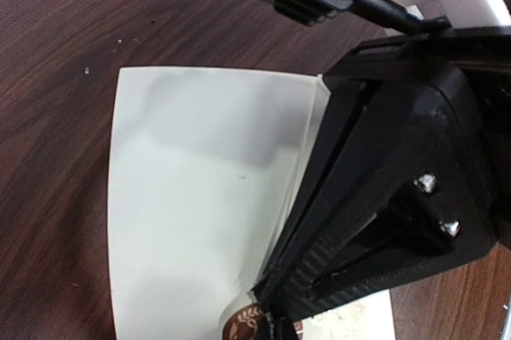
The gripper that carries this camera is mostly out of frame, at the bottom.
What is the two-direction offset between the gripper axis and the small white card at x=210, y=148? 2.6 centimeters left / 4.9 centimeters up.
